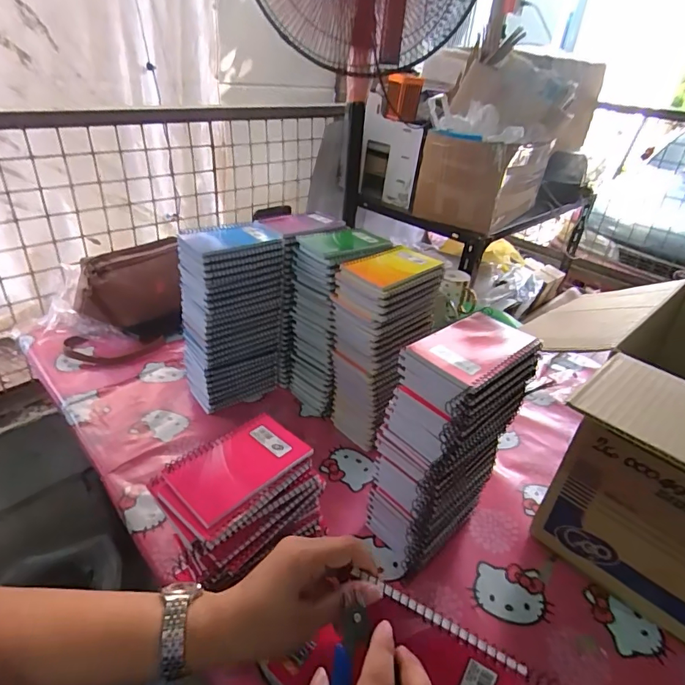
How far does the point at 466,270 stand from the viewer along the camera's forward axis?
1.142 m

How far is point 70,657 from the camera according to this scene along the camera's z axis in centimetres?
29.4

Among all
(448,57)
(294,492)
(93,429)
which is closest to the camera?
(294,492)

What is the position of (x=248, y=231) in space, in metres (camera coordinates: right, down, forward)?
(-0.147, -0.173, 0.708)

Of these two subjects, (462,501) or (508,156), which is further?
(508,156)

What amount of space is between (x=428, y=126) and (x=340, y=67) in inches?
13.23

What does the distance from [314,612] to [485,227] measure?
3.323 feet

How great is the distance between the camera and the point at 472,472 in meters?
0.540

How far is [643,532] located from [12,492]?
120.6 cm

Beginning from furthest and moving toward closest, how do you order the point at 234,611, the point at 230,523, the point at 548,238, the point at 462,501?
the point at 548,238 → the point at 462,501 → the point at 230,523 → the point at 234,611

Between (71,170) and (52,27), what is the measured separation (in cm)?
98.0

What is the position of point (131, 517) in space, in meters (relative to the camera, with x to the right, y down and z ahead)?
(-0.273, 0.227, 0.589)

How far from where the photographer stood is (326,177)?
1.404 m

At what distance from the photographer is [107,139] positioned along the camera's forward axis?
0.926 m

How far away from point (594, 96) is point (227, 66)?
185.9 cm

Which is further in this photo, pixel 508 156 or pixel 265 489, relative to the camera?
pixel 508 156

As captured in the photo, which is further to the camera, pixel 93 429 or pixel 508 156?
pixel 508 156

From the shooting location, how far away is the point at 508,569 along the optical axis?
0.564 meters

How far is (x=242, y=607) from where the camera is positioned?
329 mm

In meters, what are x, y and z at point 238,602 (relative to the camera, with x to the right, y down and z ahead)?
(-0.076, 0.190, 0.332)

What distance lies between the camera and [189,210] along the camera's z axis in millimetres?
1127

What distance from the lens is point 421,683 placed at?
268 millimetres

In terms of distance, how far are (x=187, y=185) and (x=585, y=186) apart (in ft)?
4.050
